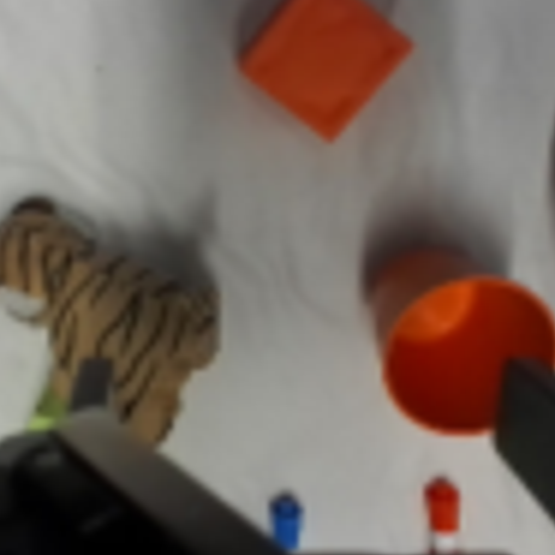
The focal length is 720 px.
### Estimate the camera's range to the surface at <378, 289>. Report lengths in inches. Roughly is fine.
Around 16 in.

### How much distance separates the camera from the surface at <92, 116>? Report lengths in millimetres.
Around 368 mm.

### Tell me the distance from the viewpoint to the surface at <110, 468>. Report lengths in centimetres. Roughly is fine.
Around 10 cm.

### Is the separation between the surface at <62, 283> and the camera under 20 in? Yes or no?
Yes.

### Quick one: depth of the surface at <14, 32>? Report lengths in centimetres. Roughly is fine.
Around 35 cm.

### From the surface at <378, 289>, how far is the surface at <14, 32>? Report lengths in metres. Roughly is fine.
Around 0.23 m.

